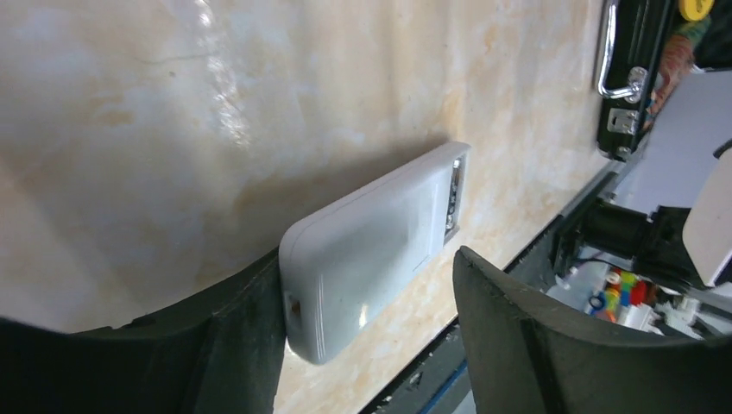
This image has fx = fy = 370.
I need the actual distance from the spot at (x=428, y=46) to the spot at (x=495, y=291), not the on-screen one. A rough figure will do. 12 cm
Report the point-to-point distance between the spot at (x=321, y=49) and the spot at (x=211, y=122). A rough figure will do. 5 cm
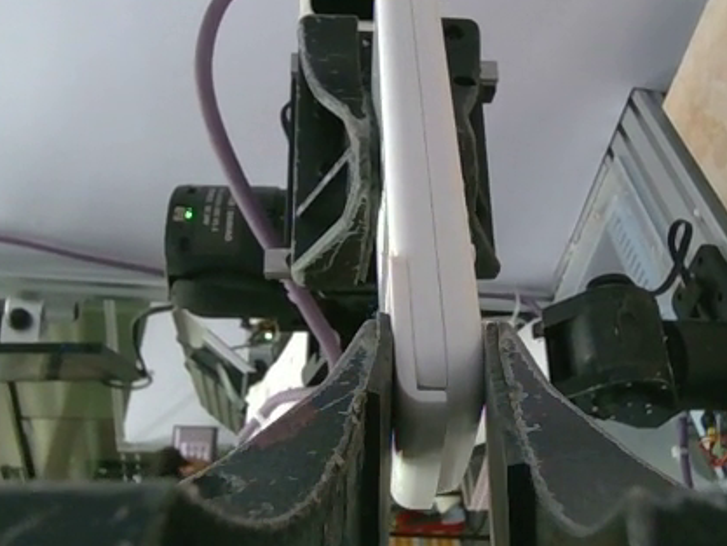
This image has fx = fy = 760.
I need the actual distance from the spot at (x=234, y=489) to the spot at (x=358, y=370), not the on-screen one. A rough figure will do. 4 cm
Report the point-to-point distance between the spot at (x=415, y=88) and the spot at (x=393, y=159). A rough figure will do. 2 cm
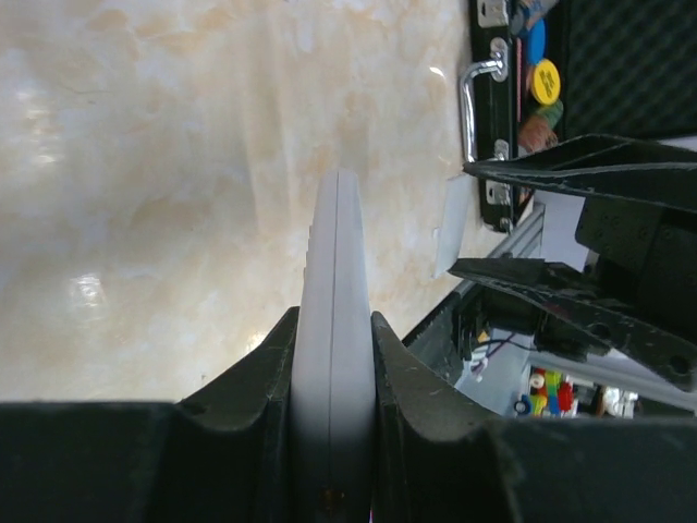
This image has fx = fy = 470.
I need the actual distance from the spot at (x=500, y=264) to the spot at (x=113, y=137), not the on-screen one. A rough figure will do. 19 cm
Report the point-to-point distance between the spot at (x=230, y=230) and the spot at (x=452, y=189). A rough figure will do. 11 cm
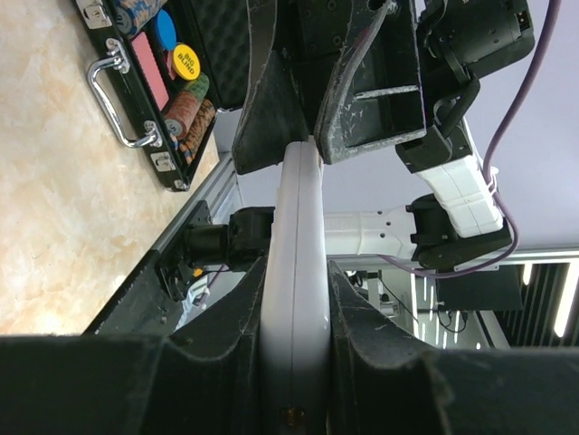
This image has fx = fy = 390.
I need the actual distance from the spot at (x=104, y=161) to the spot at (x=68, y=58), not the on-screen one. A rough figure will do. 10 cm
Report the point-to-point distance between the spot at (x=102, y=51) and the spot at (x=360, y=173). A rough figure will do. 56 cm
